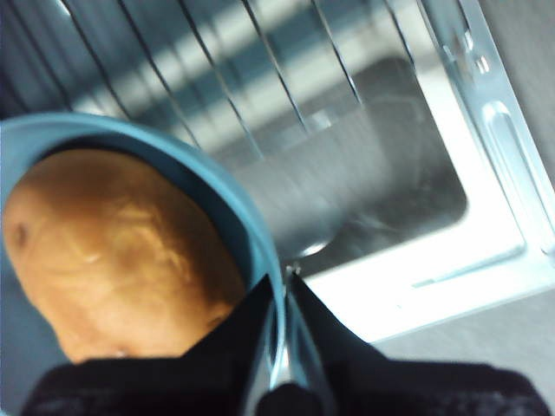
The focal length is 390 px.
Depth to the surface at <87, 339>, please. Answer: Estimated at 11.8cm.
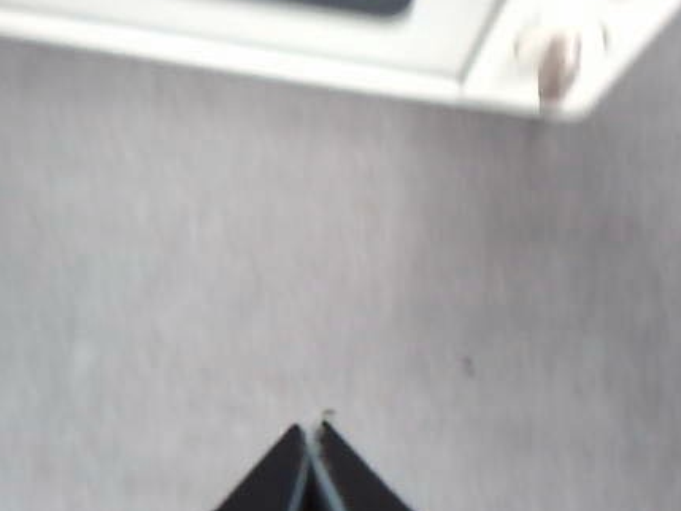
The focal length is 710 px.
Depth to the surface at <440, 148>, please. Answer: Estimated at 38.3cm.
